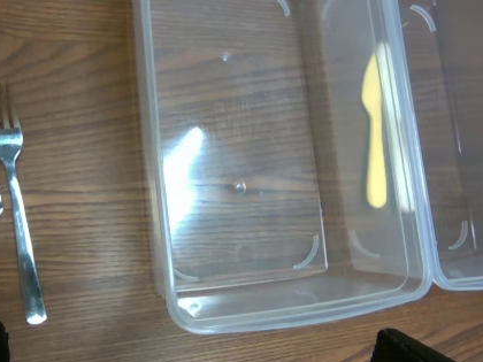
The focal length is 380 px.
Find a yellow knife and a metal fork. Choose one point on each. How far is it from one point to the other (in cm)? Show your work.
Yellow knife: pixel (370, 84), depth ≈ 29.0 cm
Metal fork: pixel (0, 122), depth ≈ 27.8 cm
Gap in the image plane ≈ 28.5 cm
Depth gap = 29.0 − 27.8 = 1.2 cm
Distance = √(gap in the image plane² + depth gap²) = √(28.5² + 1.2²) = 28.5 cm
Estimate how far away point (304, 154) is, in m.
0.351
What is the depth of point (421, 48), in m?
0.410
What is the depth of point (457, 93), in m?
0.417
